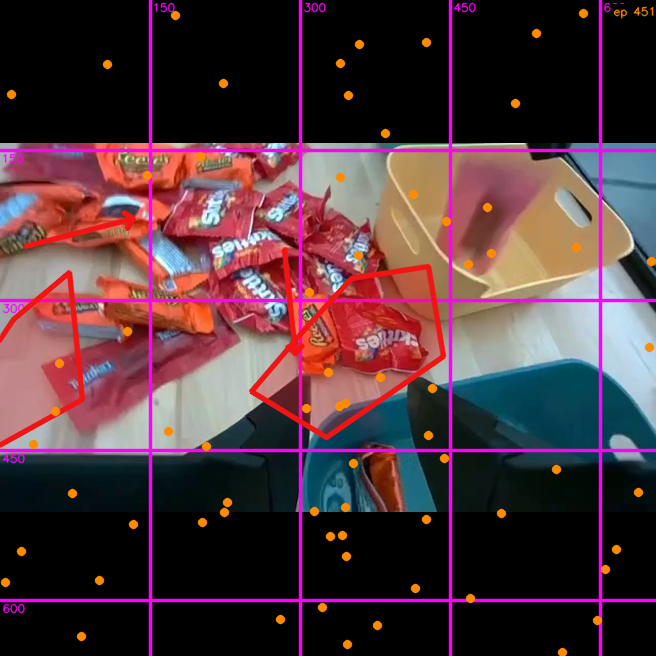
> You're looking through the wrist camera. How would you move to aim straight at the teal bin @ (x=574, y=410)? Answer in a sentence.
Jog 15.3 cm right and 7.3 cm down.
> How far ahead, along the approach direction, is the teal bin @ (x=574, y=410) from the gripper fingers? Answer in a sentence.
I'd say 9.2 cm.
